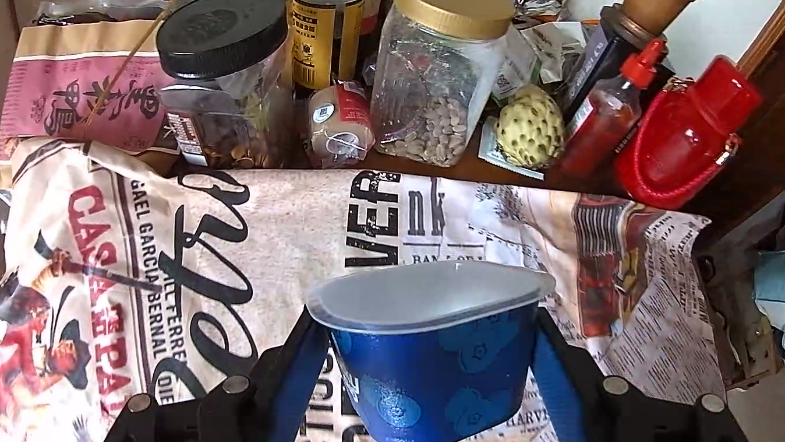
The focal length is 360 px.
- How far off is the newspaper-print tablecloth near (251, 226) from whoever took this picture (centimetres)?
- About 25.9 cm.
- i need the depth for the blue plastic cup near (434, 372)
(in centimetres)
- About 8.9 cm from the camera.
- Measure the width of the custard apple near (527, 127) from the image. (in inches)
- Something like 2.7 in.
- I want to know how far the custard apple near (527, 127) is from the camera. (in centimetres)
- 31.1 cm.
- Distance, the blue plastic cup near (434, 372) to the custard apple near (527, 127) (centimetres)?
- Around 27.2 cm.
